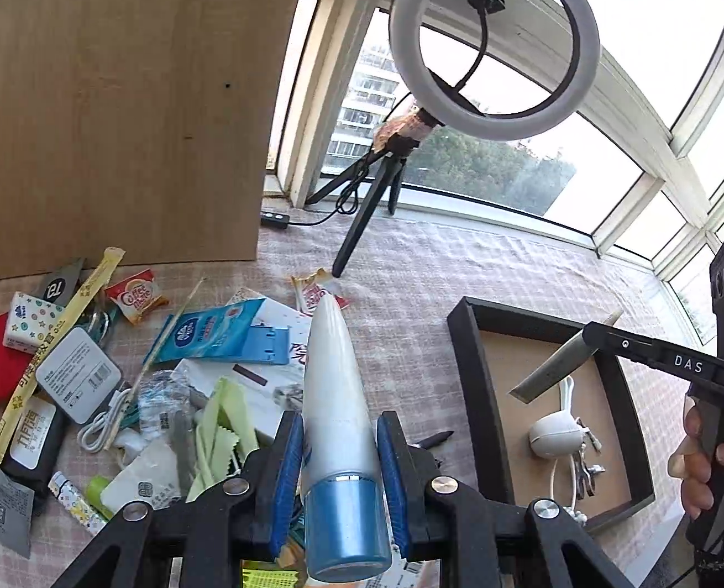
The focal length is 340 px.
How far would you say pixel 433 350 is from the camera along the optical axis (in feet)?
1.314

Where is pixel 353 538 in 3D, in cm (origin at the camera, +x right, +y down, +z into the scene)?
(-0.1, 6.9, 7.8)

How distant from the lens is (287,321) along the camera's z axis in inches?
12.09

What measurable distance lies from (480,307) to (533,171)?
1.337ft

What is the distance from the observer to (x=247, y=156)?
312 mm

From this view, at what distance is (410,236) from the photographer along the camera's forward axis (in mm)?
532

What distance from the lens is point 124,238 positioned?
0.309 metres

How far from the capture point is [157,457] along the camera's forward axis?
0.657 feet

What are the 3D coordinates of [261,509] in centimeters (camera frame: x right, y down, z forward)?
(-2.3, 5.0, 6.5)

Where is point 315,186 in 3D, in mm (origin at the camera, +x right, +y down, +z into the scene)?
(-69, -168, 506)

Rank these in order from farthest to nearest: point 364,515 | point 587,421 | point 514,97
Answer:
point 514,97
point 587,421
point 364,515

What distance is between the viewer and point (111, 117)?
226 mm

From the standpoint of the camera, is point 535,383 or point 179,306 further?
point 179,306

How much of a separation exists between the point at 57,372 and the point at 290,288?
267 millimetres

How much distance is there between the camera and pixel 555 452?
32.0 centimetres

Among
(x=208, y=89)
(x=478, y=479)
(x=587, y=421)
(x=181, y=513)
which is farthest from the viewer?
(x=587, y=421)

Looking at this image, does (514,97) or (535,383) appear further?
(514,97)

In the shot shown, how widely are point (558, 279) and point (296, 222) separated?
541 millimetres

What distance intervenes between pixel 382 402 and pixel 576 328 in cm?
36.1

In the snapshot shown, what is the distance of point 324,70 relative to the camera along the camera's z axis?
0.342 meters

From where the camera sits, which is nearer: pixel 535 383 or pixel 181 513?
pixel 181 513

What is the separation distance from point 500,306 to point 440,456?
21.1 centimetres

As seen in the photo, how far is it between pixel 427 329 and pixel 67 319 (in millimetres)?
402
